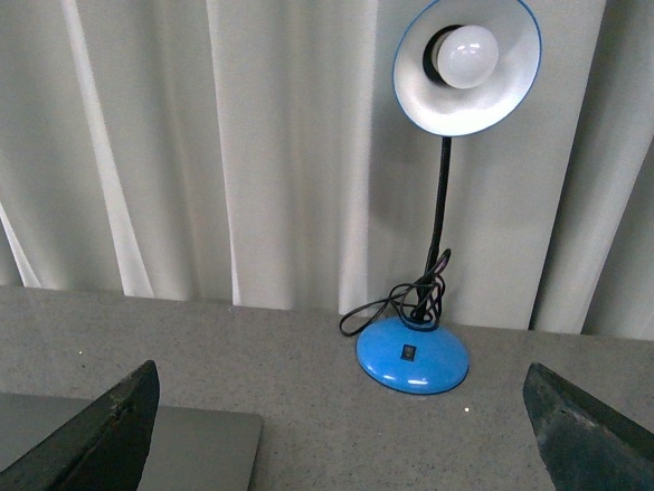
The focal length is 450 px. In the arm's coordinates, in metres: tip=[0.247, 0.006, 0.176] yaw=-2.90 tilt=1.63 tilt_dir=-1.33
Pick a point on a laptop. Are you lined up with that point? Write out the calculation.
Laptop: pixel (190, 464)
Going straight down, the gripper lands: below the image
Error right in the image ~ -0.115 m
Error up in the image ~ 0.217 m
Image right, in the arm's axes = (cos(yaw), sin(yaw)) = (cos(-2.90), sin(-2.90)) = (-0.971, -0.239)
Image up, in the arm's axes = (-sin(yaw), cos(yaw)) = (0.239, -0.971)
Move = error right * image right + error up * image up = -0.115 * (-0.971, -0.239) + 0.217 * (0.239, -0.971) = (0.164, -0.183) m
New position = tip + move = (0.247, 0.006) + (0.164, -0.183) = (0.411, -0.177) m
Distance to move = sqrt(0.164**2 + (-0.183)**2) = 0.246 m
Lined up (within 0.02 m)? 0.246 >= 0.02, so no
